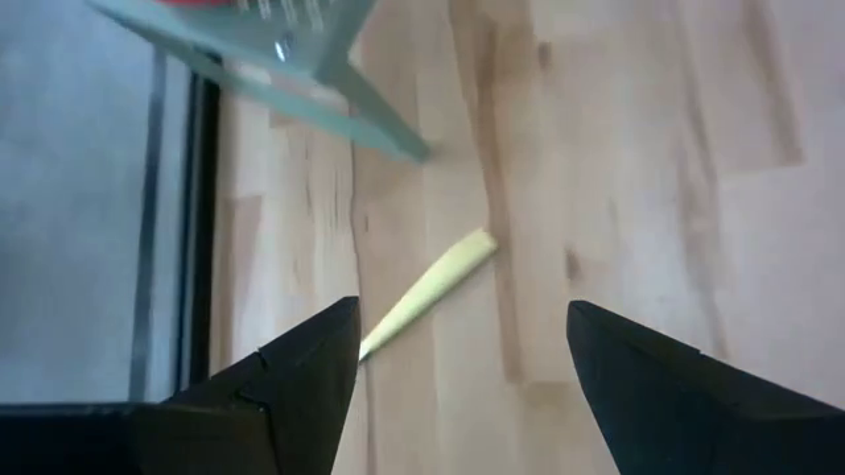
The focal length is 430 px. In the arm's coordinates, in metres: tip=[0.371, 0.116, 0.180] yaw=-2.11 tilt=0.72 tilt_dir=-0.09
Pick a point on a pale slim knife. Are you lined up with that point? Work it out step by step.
Pale slim knife: at (425, 293)
Going straight down, the gripper lands at: (542, 346)
Gap right in the image ≈ -0.069 m
Gap up in the image ≈ 0.034 m
Image right, in the arm's axes = (cos(yaw), sin(yaw)) = (cos(-2.11), sin(-2.11)) = (-0.513, -0.858)
Image up, in the arm's axes = (-sin(yaw), cos(yaw)) = (0.858, -0.513)
Move = gap right · image right + gap up · image up = -0.069 · (-0.513, -0.858) + 0.034 · (0.858, -0.513) = (0.065, 0.042) m
Goal = tip + move = (0.371, 0.116) + (0.065, 0.042) = (0.436, 0.158) m
Distance to move = √(0.065² + 0.042²) = 0.077 m
Lined up (within 0.02 m)? 0.077 ≥ 0.02, so no
